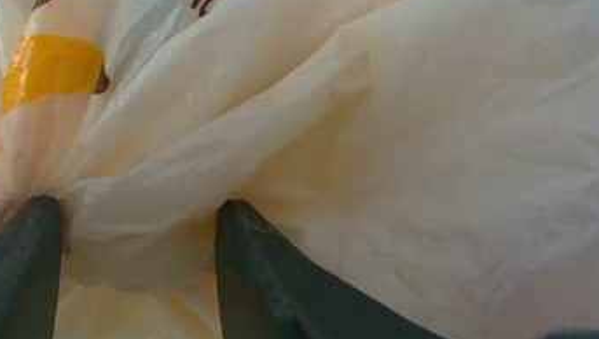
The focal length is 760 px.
**Question:** Need depth of the bag located at 465,16 from the camera.
**Answer:** 12.9 cm

**Question:** I'd like the distance from the camera to the spot at 243,151.
**Answer:** 12.5 cm

**Question:** Can you tell how far the spot at 215,121 is from the camera?
**Answer:** 12.5 cm

**Question:** Please estimate how far the spot at 215,121 lies from the bag located at 465,16.
**Answer:** 4.4 cm

**Question:** Please tell me whether the spot at 285,315 or the spot at 419,74 is farther from the camera.
**Answer:** The spot at 419,74

**Question:** how far apart the spot at 91,58 and the spot at 285,315
**Answer:** 6.1 cm

**Question:** Can you tell how far the spot at 91,58 is from the camera?
**Answer:** 12.4 cm

